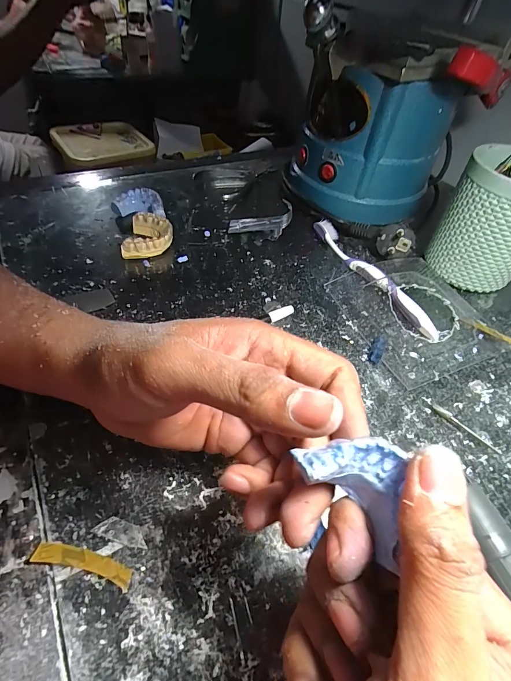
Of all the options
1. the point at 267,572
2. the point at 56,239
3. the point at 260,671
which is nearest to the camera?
the point at 260,671

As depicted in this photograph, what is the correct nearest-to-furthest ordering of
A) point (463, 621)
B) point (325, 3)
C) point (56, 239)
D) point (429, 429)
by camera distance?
1. point (463, 621)
2. point (429, 429)
3. point (325, 3)
4. point (56, 239)

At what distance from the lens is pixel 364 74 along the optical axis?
312 mm

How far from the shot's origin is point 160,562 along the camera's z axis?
17.5cm

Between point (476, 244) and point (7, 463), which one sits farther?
point (476, 244)

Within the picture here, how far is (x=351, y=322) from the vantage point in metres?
0.30

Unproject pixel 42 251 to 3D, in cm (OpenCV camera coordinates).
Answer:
(-20.6, -8.6, 32.4)

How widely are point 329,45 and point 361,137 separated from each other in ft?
0.27

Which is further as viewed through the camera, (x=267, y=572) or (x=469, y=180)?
(x=469, y=180)

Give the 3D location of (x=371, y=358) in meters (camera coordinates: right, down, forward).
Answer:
(0.095, 0.015, 0.275)

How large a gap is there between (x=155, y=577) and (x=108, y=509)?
0.04 metres

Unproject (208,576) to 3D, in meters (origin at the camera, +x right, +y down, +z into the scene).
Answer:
(-0.024, 0.122, 0.174)

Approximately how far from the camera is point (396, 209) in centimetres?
39.0

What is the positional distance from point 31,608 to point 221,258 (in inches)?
11.46

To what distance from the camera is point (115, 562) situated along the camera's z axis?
0.568 feet

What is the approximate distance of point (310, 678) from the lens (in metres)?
0.11

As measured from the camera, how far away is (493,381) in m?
0.27

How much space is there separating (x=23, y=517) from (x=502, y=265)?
0.42 meters

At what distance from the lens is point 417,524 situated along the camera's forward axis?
10.0cm

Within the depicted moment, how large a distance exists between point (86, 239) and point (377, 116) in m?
0.31

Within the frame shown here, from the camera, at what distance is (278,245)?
364 millimetres

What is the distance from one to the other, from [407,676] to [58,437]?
20.9 centimetres
